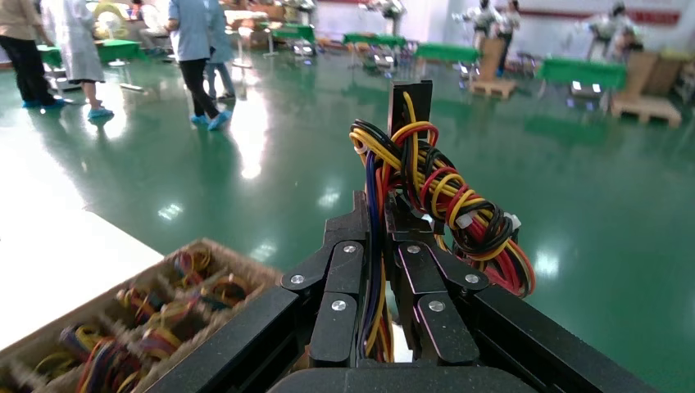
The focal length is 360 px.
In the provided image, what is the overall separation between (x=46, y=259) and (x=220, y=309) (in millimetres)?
792

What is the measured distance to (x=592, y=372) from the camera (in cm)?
7.1

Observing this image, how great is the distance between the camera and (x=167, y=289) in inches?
22.30

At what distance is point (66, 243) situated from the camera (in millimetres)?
1048

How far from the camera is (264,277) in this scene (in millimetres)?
578

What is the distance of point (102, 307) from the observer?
51.8 cm

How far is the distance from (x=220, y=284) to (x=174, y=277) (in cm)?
9.9

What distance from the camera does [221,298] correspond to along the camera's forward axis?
540mm

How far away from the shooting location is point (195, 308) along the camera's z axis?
0.521 meters

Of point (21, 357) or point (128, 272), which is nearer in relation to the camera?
point (21, 357)

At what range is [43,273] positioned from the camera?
931 millimetres

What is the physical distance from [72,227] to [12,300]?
31.6cm

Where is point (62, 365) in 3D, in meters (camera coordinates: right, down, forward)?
(-0.374, 0.215, 0.461)

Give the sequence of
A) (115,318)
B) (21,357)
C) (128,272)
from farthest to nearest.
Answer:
(128,272) > (115,318) > (21,357)

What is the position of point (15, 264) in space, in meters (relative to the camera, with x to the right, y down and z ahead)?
(-0.909, 0.173, 0.961)

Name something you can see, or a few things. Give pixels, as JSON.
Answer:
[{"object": "wires", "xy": [447, 196]}]

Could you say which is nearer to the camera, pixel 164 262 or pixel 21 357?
pixel 21 357

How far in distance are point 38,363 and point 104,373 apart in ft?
0.381
